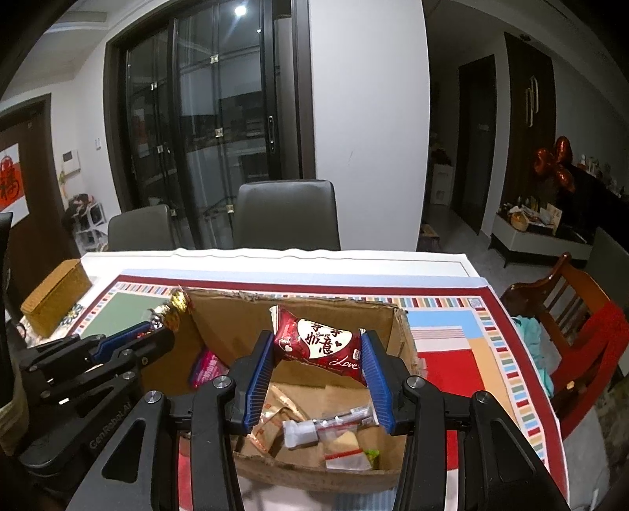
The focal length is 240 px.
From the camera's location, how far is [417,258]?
0.55 m

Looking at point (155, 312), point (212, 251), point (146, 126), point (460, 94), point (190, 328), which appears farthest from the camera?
point (460, 94)

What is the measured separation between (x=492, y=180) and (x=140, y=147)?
10.271ft

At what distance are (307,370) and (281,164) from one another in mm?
1237

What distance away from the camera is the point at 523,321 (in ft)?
1.62

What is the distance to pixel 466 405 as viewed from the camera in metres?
0.06

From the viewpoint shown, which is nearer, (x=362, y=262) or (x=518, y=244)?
(x=362, y=262)

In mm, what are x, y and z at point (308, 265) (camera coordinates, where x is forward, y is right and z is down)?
(533, -21, -11)

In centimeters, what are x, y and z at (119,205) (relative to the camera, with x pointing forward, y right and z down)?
(135.9, -154.0, -50.7)

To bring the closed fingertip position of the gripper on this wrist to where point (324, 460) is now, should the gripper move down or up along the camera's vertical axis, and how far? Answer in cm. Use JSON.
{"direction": "down", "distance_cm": 16.0}

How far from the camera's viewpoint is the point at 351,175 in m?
1.16

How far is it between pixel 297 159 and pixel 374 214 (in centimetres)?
52.4

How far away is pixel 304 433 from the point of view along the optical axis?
0.21m

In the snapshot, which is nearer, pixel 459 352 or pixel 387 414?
pixel 387 414

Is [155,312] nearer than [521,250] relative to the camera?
Yes

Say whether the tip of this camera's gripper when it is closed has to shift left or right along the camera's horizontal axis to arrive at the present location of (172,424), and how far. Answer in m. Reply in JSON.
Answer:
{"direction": "left", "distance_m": 0.051}

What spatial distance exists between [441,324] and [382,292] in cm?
12.9

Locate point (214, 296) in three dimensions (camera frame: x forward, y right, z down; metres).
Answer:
(0.230, -0.105, 0.026)

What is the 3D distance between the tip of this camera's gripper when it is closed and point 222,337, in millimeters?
176

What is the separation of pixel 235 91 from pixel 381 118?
0.82 metres

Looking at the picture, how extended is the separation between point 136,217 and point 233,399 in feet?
3.07

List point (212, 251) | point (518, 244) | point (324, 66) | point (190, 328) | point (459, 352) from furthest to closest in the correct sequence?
point (518, 244), point (324, 66), point (212, 251), point (459, 352), point (190, 328)

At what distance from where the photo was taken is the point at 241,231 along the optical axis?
2.768 ft

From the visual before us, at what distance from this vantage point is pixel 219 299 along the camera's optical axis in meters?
0.23

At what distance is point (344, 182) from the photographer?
46.79 inches

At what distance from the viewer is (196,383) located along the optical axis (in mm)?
234

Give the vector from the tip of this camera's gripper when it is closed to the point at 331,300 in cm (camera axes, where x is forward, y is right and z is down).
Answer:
(8.5, 1.1, -1.0)
